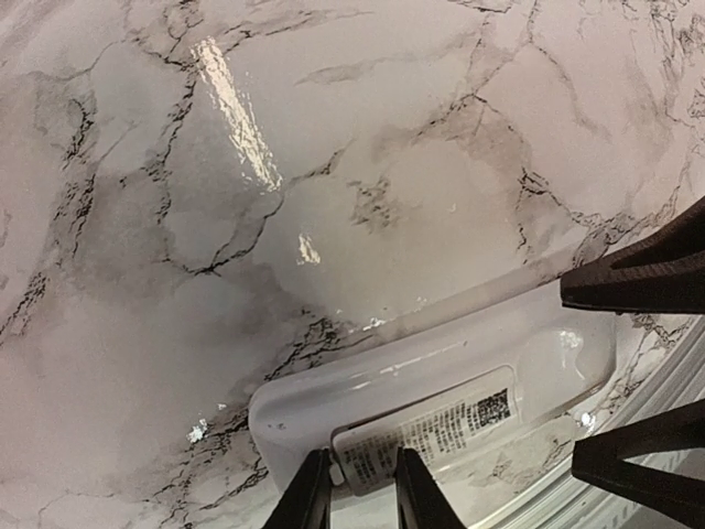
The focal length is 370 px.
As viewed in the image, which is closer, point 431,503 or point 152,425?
point 431,503

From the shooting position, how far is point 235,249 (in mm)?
102

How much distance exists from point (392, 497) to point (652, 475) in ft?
0.308

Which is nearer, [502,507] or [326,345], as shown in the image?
[326,345]

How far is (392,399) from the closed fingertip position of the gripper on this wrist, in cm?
2.1

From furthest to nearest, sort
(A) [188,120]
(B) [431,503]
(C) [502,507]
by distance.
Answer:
(C) [502,507] → (A) [188,120] → (B) [431,503]

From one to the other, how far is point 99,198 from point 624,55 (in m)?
0.225

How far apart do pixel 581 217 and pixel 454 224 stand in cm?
6.0

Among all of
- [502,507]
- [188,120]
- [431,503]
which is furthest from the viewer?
[502,507]

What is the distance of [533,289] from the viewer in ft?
0.415

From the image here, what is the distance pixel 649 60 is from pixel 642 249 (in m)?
0.141

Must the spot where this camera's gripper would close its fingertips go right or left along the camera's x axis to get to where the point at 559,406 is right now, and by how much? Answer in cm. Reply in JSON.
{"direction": "right", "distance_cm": 6.8}

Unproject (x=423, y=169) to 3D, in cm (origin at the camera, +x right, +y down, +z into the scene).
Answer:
(2.0, -3.2, 11.1)

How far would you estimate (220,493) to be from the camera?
0.359 feet

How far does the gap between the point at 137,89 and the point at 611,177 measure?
0.181 m

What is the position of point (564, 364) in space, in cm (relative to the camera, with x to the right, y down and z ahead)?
(6.8, 3.0, 10.8)

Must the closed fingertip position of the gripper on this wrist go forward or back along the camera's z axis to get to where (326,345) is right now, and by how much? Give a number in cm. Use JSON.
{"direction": "forward", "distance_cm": 1.8}

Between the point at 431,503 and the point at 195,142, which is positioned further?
the point at 195,142

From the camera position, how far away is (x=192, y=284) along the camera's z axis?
100 millimetres

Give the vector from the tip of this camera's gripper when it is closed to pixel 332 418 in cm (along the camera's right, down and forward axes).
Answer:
(-0.8, -1.4, 0.0)

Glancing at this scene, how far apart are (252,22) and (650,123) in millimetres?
183

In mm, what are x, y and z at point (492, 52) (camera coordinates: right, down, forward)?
(48, -79, 112)

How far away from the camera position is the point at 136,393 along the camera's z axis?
0.325 ft

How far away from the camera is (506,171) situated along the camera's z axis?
0.389ft

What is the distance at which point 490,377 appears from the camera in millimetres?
100

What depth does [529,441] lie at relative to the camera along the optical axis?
0.138 metres

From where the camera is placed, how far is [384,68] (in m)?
0.104
